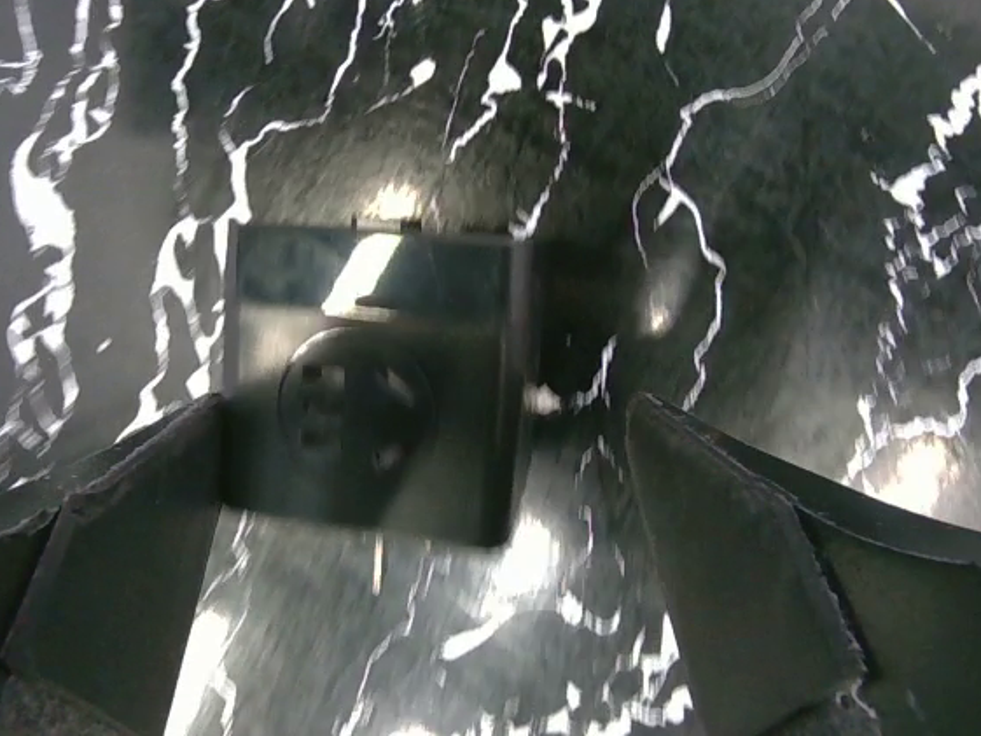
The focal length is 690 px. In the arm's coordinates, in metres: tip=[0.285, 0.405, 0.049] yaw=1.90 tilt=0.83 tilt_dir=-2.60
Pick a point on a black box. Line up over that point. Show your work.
Black box: pixel (376, 395)
Where the gripper would land: (427, 413)
Error right in the picture ≈ -0.003 m
Error up in the picture ≈ 0.007 m
Picture right, in the arm's axes = (cos(yaw), sin(yaw)) = (cos(1.90), sin(1.90)) = (-0.323, 0.946)
Picture up, in the arm's axes = (-sin(yaw), cos(yaw)) = (-0.946, -0.323)
Move = error right × picture right + error up × picture up = -0.003 × (-0.323, 0.946) + 0.007 × (-0.946, -0.323) = (-0.006, -0.005) m
Goal = tip + move = (0.285, 0.405) + (-0.006, -0.005) = (0.279, 0.400) m
Distance to move = √((-0.006)² + (-0.005)²) = 0.008 m
Lined up already (within 0.02 m)? 0.008 < 0.02, so yes
